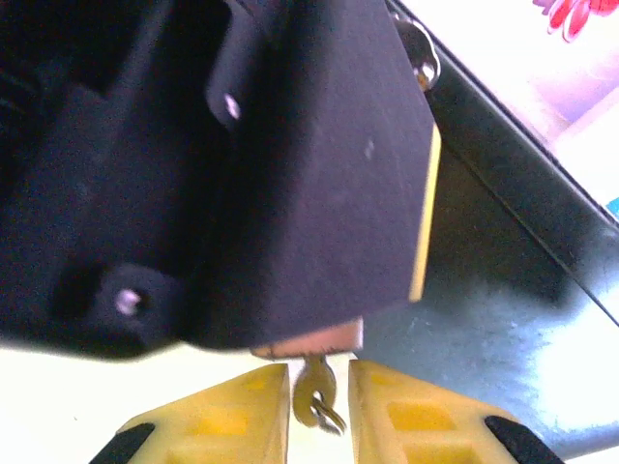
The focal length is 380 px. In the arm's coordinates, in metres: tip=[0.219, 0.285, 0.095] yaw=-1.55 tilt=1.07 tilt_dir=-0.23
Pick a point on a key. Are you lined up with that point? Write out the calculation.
Key: at (316, 391)
Going straight down, the gripper lands at: (319, 380)
Gap right in the image ≈ 0.000 m
Gap up in the image ≈ -0.003 m
Image right, in the arm's axes = (cos(yaw), sin(yaw)) = (cos(-1.55), sin(-1.55)) = (0.021, -1.000)
Image up, in the arm's axes = (-sin(yaw), cos(yaw)) = (1.000, 0.021)
Move = gap right × image right + gap up × image up = 0.000 × (0.021, -1.000) + (-0.003) × (1.000, 0.021) = (-0.003, 0.000) m
New position = tip + move = (0.219, 0.285) + (-0.003, 0.000) = (0.216, 0.285) m
Length of the move = √((-0.003)² + 0.000²) = 0.003 m
Lined up (within 0.02 m)? 0.003 < 0.02, so yes
